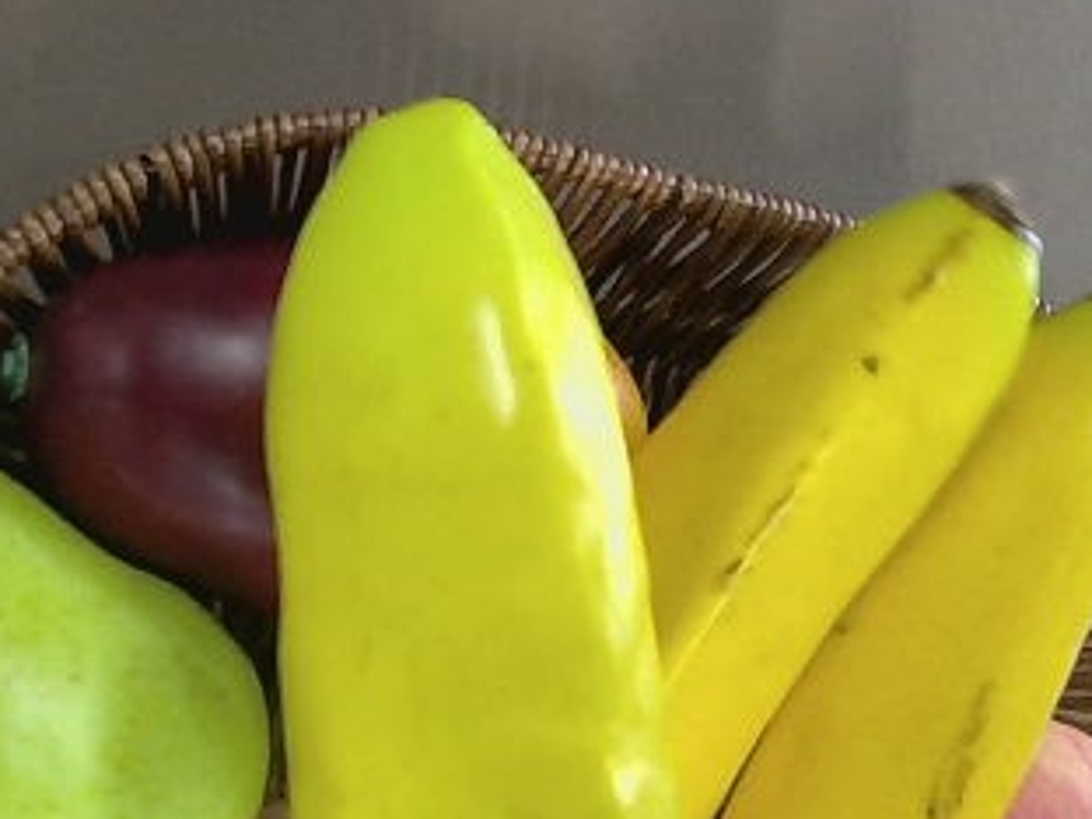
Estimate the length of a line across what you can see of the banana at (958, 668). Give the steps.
True span ~ 3.5 cm
Edges: (850, 614), (1047, 712)
Span in pixels = sqrt((1047 - 850)**2 + (712 - 614)**2) = 220 px
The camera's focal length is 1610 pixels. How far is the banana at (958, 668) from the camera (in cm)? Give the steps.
Distance = focal length * true span / span in pixels = 1610 * 3.5 / 220 = 25.6 cm
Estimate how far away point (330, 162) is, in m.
0.293
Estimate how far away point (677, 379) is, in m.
0.348
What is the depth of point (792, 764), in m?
0.259
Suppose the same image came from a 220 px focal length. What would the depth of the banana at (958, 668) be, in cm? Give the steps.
Distance = focal length * true span / span in pixels = 220 * 3.5 / 220 = 3.5 cm
